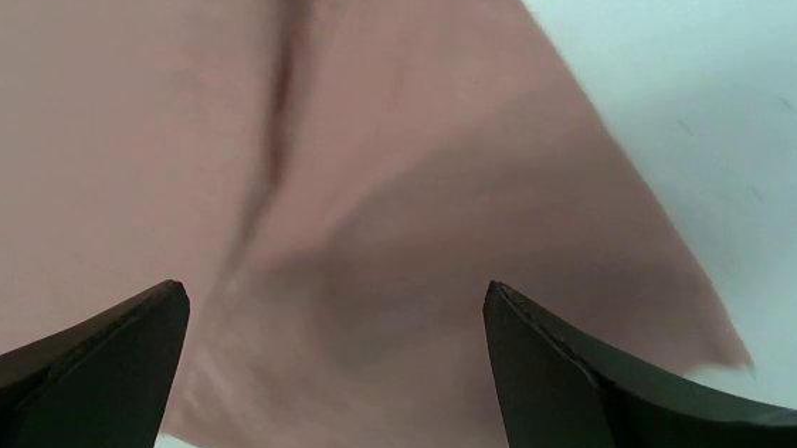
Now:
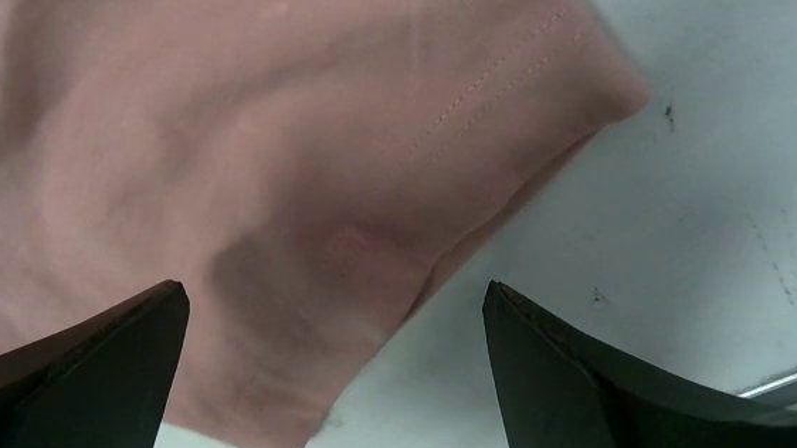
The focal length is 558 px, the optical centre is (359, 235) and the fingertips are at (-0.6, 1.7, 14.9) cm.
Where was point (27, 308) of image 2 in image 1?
[238, 392]
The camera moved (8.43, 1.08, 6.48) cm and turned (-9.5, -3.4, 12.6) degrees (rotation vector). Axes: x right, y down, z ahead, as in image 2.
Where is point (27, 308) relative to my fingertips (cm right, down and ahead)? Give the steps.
Match in image 1: (238, 392)
Lens distortion: small
Corrected for the turn = (238, 392) rotated by (9.5, 3.4, -12.6) degrees = (301, 313)
Parallax in x = 301 - 27 = 274 px
Pixels from centre = 301 - 359 = -58 px
Depth = (focal length * move right - pixels from centre * move ahead) / parallax = (558 * 8.43 - (-58) * 6.48) / 274 = (4703.94 - (-375.84)) / 274 = 5079.78 / 274 = 18.5 cm
Right of the camera = (x - centre x) * depth / focal length = (27 - 359) * 18.5 / 558 = -11.0 cm
Down from the camera = (y - centre y) * depth / focal length = (308 - 235) * 18.5 / 558 = 2.4 cm
From the fingertips = (right, down, depth) - fingertips = (-11.0, 2.4, 18.5) - (-0.6, 1.7, 14.9) = (-10.4, 0.7, 3.6) cm
Between the fingers? no
